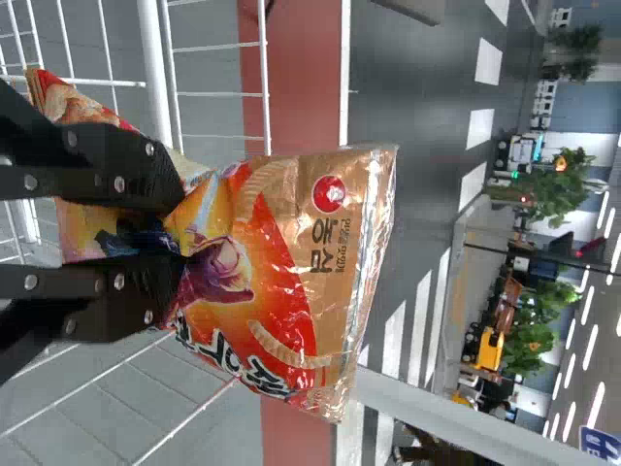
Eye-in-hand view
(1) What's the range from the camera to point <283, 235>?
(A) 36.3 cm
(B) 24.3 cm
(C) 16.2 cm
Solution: (C) 16.2 cm
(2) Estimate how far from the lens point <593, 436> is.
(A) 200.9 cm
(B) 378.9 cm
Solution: (A) 200.9 cm
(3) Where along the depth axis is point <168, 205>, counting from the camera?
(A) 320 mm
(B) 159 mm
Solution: (B) 159 mm
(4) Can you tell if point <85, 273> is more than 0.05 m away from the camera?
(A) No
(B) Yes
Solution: (B) Yes
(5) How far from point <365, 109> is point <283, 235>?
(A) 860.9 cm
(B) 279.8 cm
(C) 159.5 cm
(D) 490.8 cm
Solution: (B) 279.8 cm
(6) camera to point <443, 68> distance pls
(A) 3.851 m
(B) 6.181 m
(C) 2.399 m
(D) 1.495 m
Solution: (A) 3.851 m
